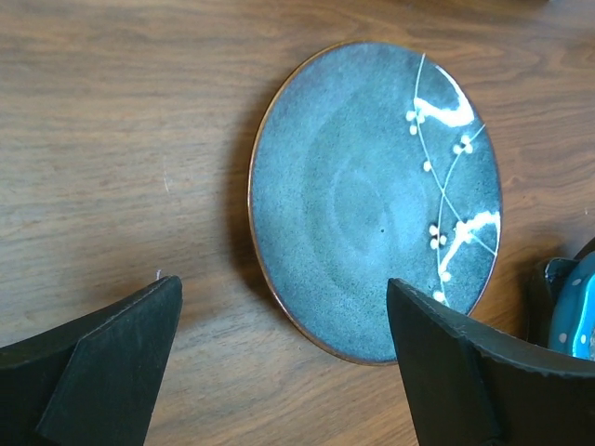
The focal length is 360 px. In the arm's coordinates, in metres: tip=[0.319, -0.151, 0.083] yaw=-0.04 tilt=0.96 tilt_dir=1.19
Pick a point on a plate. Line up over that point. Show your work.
Plate: at (375, 186)
Where the gripper would land: (234, 271)
Error right in the image ≈ 0.095 m
Error up in the image ≈ 0.056 m
Image right, in the arm's axes = (cos(yaw), sin(yaw)) = (cos(-0.04), sin(-0.04)) = (0.999, -0.040)
Image up, in the arm's axes = (-sin(yaw), cos(yaw)) = (0.040, 0.999)
Move = error right × image right + error up × image up = 0.095 × (0.999, -0.040) + 0.056 × (0.040, 0.999) = (0.097, 0.052) m
New position = tip + move = (0.319, -0.151) + (0.097, 0.052) = (0.416, -0.099) m
Distance to move = √(0.097² + 0.052²) = 0.110 m
Lined up to begin with (within 0.02 m)? 0.110 ≥ 0.02, so no
